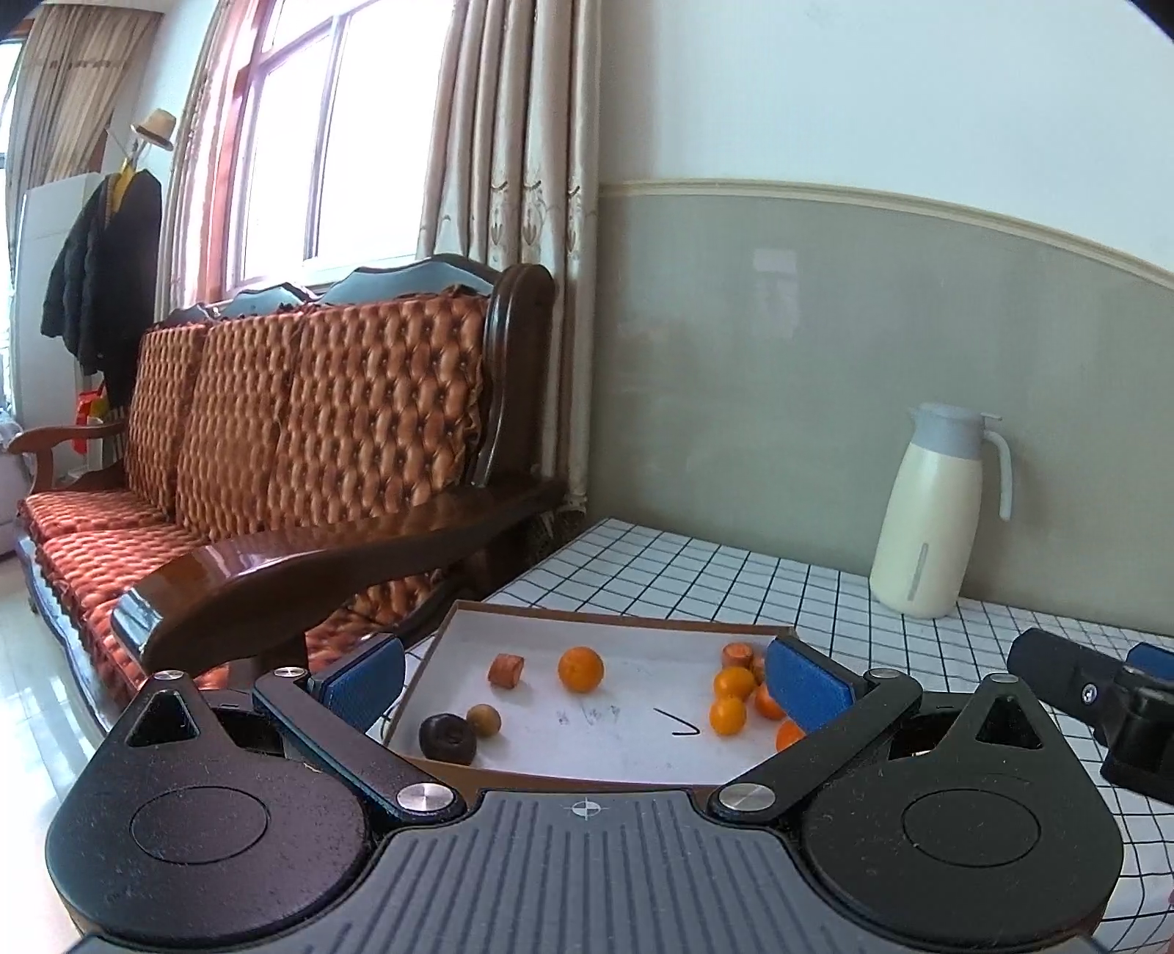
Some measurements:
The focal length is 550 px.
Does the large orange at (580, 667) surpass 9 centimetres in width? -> no
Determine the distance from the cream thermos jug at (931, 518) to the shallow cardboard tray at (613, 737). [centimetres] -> 47 centimetres
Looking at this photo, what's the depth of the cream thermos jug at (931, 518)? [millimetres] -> 579 millimetres
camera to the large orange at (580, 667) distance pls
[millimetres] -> 451 millimetres
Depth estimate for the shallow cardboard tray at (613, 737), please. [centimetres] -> 41 centimetres
